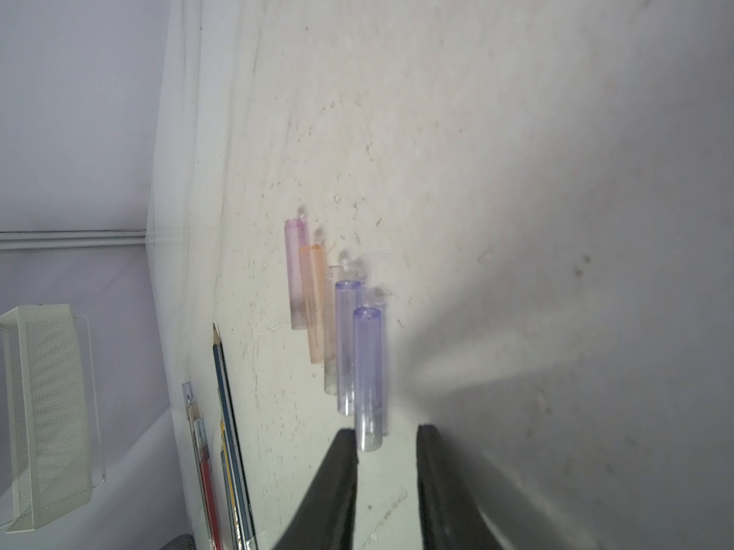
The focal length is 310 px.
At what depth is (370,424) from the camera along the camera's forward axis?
0.114 metres

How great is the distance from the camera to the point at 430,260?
3.52 inches

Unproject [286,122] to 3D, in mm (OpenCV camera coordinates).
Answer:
(-39, -69, 150)

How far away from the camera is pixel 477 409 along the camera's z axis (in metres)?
0.082

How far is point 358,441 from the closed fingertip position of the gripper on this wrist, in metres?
0.027

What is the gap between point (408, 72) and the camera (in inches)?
3.47

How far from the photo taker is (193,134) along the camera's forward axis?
29.5 centimetres

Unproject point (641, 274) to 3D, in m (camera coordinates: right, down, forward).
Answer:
(0.049, 0.000, 0.052)

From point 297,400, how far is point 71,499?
643 millimetres

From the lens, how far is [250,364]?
0.757 ft

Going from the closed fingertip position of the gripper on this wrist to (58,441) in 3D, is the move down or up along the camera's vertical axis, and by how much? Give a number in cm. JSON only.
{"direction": "down", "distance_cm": 20.9}

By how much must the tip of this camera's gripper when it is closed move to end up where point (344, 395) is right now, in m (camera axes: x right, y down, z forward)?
(-0.015, -0.003, 0.031)

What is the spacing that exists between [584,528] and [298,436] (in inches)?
5.67

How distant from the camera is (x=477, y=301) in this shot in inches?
3.10

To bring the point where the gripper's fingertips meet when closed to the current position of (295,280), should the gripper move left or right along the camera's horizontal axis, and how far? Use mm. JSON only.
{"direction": "left", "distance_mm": 38}

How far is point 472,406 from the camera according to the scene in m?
0.084

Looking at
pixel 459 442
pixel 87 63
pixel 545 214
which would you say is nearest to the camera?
pixel 545 214

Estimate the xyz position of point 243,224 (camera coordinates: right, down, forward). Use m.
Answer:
(-0.082, -0.032, 0.212)

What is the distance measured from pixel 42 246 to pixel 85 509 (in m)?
0.505

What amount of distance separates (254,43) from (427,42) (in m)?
0.131

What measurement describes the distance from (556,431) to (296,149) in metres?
0.139

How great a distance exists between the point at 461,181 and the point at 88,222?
0.888 metres

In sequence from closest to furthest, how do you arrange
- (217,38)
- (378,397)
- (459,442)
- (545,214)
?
(545,214) → (459,442) → (378,397) → (217,38)

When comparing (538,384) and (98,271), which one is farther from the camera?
(98,271)

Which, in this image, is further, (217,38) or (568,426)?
(217,38)

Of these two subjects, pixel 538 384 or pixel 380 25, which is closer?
pixel 538 384

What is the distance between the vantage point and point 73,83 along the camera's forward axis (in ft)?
1.315
